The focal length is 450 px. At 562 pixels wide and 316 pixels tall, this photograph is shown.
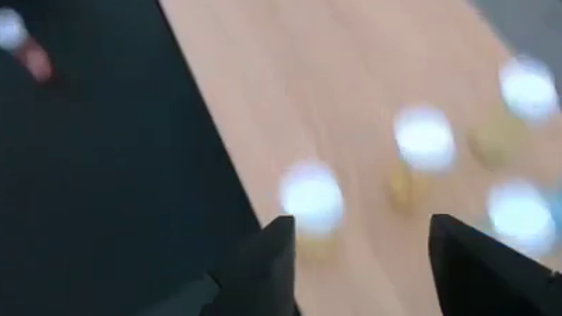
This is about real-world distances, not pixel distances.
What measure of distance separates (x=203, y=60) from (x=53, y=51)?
290mm

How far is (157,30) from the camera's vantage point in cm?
51.4

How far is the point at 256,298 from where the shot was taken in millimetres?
68

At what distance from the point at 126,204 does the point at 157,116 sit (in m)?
0.094

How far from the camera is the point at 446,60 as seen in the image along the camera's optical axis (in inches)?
11.27

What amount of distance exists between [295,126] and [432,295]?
0.123 metres

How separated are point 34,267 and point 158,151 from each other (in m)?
0.143

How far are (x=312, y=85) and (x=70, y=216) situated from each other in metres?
0.267

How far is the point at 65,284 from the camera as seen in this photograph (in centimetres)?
39.4

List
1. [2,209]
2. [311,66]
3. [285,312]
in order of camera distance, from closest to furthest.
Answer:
1. [285,312]
2. [311,66]
3. [2,209]

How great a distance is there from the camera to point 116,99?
1.561 ft

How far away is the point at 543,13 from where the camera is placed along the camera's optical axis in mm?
1525

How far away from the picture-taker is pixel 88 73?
1.621 feet

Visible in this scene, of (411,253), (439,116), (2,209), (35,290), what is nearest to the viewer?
(411,253)

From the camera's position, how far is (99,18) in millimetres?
528

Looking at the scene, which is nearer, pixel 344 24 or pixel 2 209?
pixel 344 24

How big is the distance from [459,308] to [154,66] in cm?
45.6

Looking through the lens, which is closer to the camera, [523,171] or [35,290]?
[523,171]

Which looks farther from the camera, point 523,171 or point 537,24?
point 537,24

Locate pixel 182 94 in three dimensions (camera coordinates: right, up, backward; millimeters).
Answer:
(-99, 65, -471)

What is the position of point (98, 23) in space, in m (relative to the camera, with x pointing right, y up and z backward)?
(-0.204, 0.152, -0.524)

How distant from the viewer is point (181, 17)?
12.68 inches

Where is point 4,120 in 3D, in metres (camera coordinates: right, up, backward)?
(-0.276, 0.037, -0.475)
